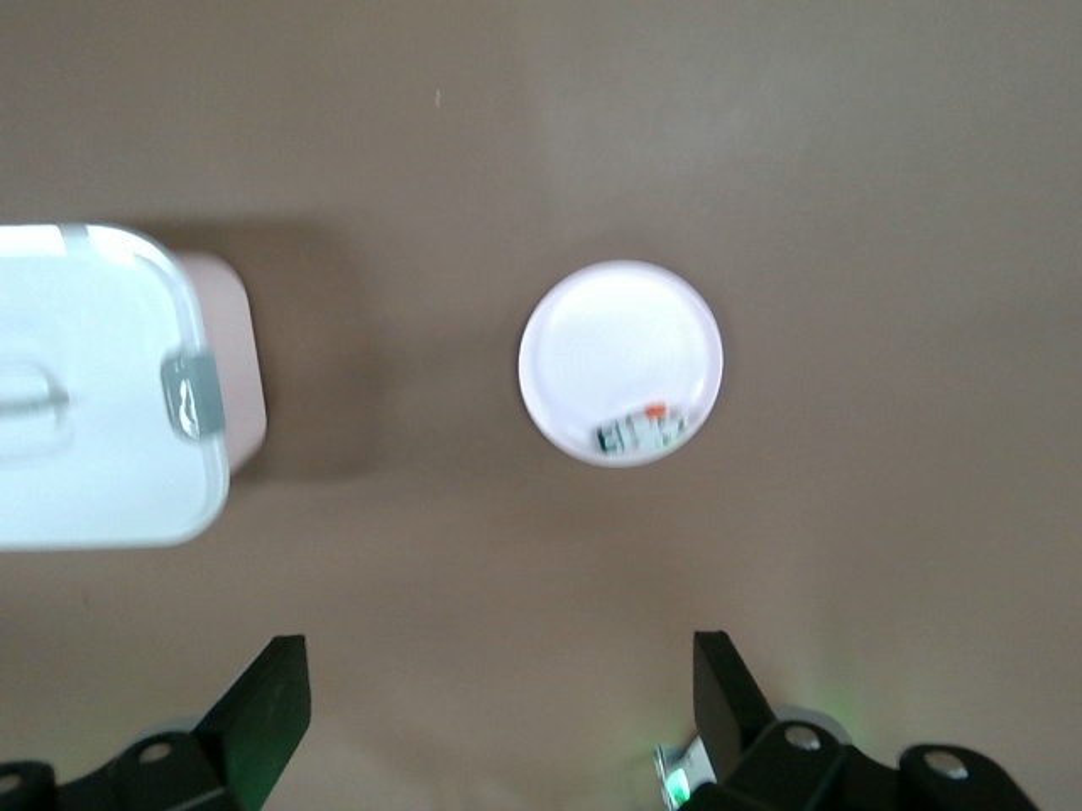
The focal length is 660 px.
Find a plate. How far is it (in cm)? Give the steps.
Location: (617, 338)
Edge pixels: (518, 364), (724, 364)
Size in the image = 724 − 518 = 206 px
Physical size ≈ 18.7 cm
Depth = focal length × physical size ÷ size in the image = 660 × 18.7 ÷ 206 = 59.9 cm
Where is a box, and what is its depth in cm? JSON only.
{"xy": [85, 408], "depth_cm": 48.1}
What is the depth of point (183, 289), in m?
0.462
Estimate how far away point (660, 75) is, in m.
0.541
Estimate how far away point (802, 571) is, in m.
0.656
